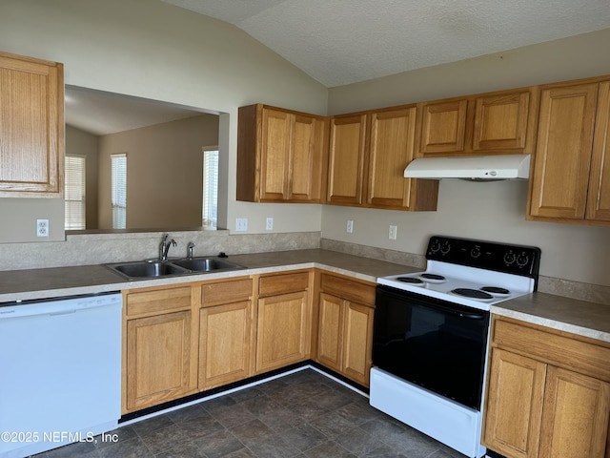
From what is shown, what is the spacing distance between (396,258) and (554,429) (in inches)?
64.7

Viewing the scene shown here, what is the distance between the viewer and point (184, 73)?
3.15 metres

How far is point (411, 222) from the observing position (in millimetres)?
3373

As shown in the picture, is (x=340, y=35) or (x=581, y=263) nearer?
(x=581, y=263)

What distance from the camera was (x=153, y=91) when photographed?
9.88 ft

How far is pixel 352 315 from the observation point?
3109 millimetres

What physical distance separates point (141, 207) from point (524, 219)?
6.01 metres

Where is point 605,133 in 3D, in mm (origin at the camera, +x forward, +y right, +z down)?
(2115, 1508, -480)

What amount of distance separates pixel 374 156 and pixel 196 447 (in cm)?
229

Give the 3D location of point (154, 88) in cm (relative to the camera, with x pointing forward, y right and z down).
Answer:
(302, -107, -100)

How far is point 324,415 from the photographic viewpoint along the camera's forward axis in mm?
2809

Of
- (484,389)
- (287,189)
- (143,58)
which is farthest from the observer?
(287,189)

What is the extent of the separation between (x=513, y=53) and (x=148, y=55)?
2.47 metres

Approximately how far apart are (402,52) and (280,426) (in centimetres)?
275

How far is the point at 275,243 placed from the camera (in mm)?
3822

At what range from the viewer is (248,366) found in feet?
10.1

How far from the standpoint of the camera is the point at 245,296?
9.82 feet

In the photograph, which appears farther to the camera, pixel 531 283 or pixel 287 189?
pixel 287 189

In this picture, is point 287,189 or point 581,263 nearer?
point 581,263

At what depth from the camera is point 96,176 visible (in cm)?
880

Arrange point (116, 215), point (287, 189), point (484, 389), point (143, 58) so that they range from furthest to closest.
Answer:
point (116, 215) > point (287, 189) > point (143, 58) > point (484, 389)

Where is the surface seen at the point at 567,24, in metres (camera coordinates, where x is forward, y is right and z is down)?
(2.40, 1.50, -1.17)

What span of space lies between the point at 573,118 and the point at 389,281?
1393 mm
